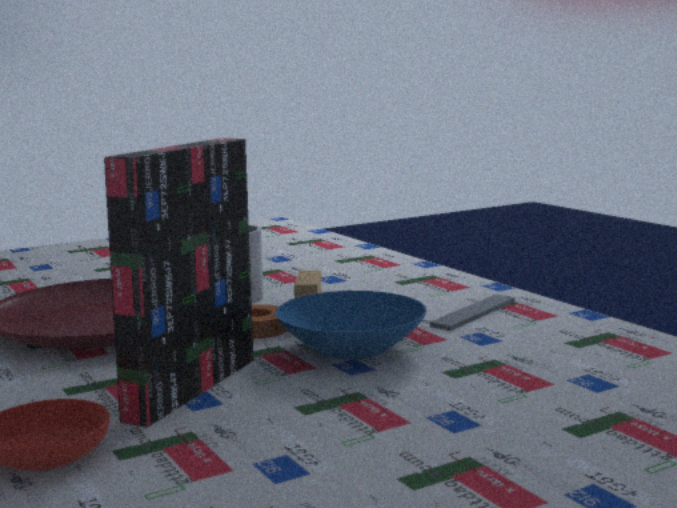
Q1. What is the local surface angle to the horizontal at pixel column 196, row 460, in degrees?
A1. 0°

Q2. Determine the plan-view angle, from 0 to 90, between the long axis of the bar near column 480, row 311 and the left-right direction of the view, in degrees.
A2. 51°

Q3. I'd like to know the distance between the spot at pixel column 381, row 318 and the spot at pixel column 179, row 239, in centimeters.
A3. 28 centimetres

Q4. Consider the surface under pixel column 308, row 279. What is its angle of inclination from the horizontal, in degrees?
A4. 1°

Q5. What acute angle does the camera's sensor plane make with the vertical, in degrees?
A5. 12°

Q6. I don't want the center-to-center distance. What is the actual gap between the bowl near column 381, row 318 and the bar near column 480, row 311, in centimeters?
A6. 5 centimetres

